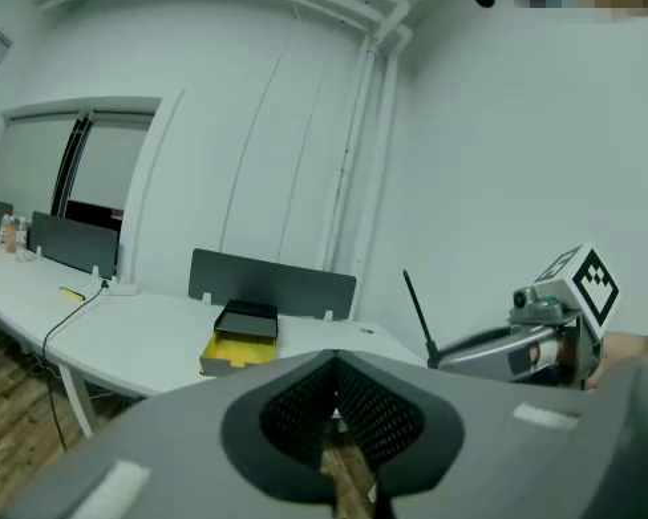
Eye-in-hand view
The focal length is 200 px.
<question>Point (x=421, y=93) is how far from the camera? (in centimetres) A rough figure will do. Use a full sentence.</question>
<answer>The estimated depth of point (x=421, y=93) from the camera is 113 centimetres.</answer>
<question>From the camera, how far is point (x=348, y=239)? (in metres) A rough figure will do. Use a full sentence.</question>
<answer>Point (x=348, y=239) has a depth from the camera of 1.15 metres.</answer>
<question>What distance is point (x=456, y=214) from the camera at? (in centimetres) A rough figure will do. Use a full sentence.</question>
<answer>The z-distance from the camera to point (x=456, y=214) is 81 centimetres.</answer>
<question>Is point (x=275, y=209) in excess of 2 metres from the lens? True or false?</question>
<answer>False</answer>
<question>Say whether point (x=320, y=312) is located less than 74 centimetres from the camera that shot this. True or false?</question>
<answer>False</answer>
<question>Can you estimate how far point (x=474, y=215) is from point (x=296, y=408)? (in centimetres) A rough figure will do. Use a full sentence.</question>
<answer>Between point (x=296, y=408) and point (x=474, y=215), the distance is 95 centimetres.</answer>
